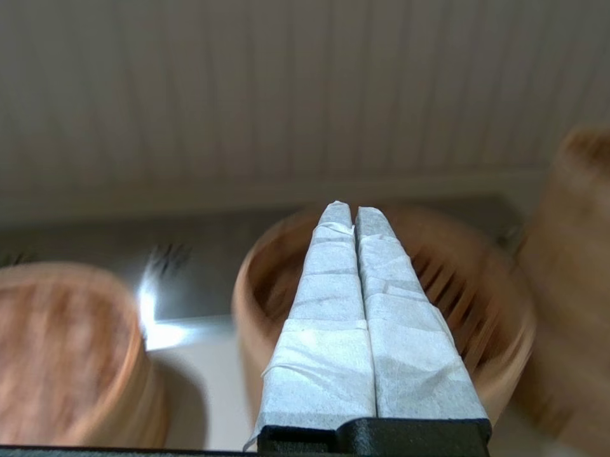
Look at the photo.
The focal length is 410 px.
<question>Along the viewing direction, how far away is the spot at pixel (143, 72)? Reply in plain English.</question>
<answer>Roughly 0.605 m from the viewpoint.</answer>
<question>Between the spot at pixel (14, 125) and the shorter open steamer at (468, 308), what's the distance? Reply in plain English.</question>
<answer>Somewhere around 0.677 m.</answer>
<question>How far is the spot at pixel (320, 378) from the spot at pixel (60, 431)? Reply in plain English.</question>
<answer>I'd say 0.347 m.</answer>
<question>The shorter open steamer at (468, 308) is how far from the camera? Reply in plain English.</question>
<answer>Its depth is about 0.409 m.</answer>
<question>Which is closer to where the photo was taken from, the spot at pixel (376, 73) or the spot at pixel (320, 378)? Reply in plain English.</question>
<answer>That would be the spot at pixel (320, 378).</answer>
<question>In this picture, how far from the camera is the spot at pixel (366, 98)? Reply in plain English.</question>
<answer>Approximately 0.675 m.</answer>
